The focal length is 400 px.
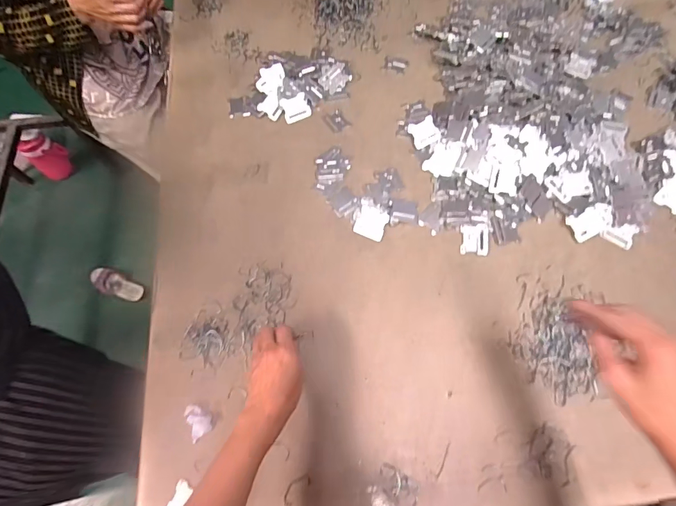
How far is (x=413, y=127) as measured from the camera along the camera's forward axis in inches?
29.44

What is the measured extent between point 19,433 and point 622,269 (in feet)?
2.861

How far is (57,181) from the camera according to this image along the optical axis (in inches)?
65.96

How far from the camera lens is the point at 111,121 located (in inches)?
38.24

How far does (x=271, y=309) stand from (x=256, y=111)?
40.6 cm

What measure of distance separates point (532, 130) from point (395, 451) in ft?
1.932

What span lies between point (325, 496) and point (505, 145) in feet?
2.053

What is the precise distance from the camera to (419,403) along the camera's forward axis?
562 millimetres

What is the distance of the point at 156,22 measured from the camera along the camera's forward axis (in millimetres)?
975

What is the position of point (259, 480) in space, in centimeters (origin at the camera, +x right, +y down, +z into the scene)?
(-10.2, 29.6, 51.9)

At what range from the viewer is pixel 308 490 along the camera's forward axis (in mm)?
518

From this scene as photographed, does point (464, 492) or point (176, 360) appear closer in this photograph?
point (464, 492)

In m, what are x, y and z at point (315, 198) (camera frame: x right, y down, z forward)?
(-0.039, -0.097, 0.707)

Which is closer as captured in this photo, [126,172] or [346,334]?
[346,334]

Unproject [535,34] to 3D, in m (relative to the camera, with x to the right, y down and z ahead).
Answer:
(0.415, -0.460, 0.837)

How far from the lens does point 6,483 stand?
0.465m

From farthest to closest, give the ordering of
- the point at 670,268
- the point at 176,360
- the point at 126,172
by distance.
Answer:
1. the point at 126,172
2. the point at 670,268
3. the point at 176,360

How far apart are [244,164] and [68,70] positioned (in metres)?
0.531

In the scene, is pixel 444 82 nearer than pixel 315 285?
No

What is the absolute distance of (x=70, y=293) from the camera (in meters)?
1.448

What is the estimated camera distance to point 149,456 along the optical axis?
0.522 m

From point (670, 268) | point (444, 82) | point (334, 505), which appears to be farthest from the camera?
point (444, 82)

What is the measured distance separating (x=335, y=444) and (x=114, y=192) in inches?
64.00
